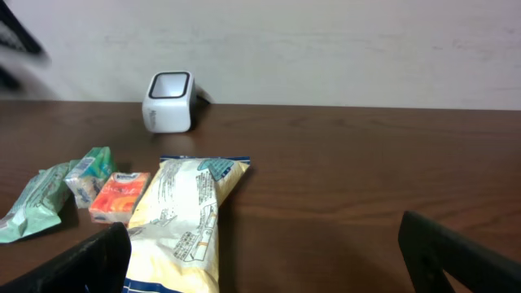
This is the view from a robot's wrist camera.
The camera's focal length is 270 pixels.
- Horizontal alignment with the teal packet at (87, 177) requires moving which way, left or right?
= left
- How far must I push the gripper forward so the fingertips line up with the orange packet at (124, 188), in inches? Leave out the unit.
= 8.0
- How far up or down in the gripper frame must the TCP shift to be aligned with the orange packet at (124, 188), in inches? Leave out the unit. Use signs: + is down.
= 4.5
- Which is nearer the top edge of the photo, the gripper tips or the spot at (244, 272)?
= the gripper tips
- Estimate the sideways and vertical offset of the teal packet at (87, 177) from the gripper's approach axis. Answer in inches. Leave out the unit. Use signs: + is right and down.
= (-8.3, 3.9)
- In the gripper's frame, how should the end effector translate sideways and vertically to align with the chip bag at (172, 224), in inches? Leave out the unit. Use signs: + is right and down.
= (-3.4, 4.4)
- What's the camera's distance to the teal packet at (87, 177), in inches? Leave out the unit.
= 12.7
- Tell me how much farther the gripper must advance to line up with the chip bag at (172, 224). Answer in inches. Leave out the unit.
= 5.3
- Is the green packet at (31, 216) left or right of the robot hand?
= left
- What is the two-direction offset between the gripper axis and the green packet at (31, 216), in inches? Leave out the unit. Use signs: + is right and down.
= (-10.0, 4.8)
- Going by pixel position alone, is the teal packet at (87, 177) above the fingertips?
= yes
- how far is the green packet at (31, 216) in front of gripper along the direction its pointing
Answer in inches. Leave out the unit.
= 6.2
